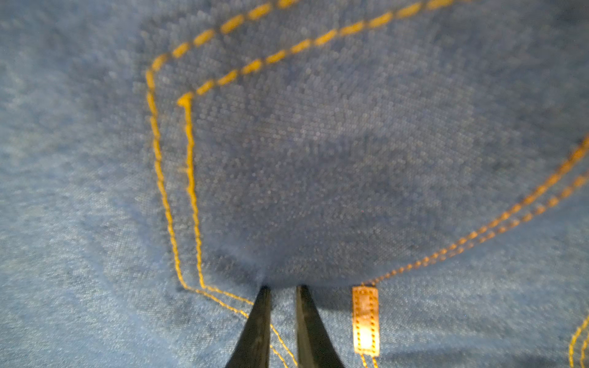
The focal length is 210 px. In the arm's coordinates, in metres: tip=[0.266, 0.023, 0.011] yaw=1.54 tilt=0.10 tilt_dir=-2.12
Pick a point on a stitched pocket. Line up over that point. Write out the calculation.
Stitched pocket: at (318, 159)
Spot straight below the gripper: (283, 297)
Error right in the image ≈ 0.011 m
Error up in the image ≈ 0.063 m
Image right, in the arm's axes = (cos(yaw), sin(yaw)) = (cos(1.54), sin(1.54)) = (0.031, 1.000)
Image up, in the arm's axes = (-sin(yaw), cos(yaw)) = (-1.000, 0.031)
Move = error right * image right + error up * image up = 0.011 * (0.031, 1.000) + 0.063 * (-1.000, 0.031) = (-0.063, 0.013) m
New position = tip + move = (0.266, 0.023) + (-0.063, 0.013) = (0.203, 0.036) m
Distance to move = sqrt((-0.063)^2 + 0.013^2) = 0.064 m
Lined up before moving (within 0.02 m)? 0.064 >= 0.02, so no
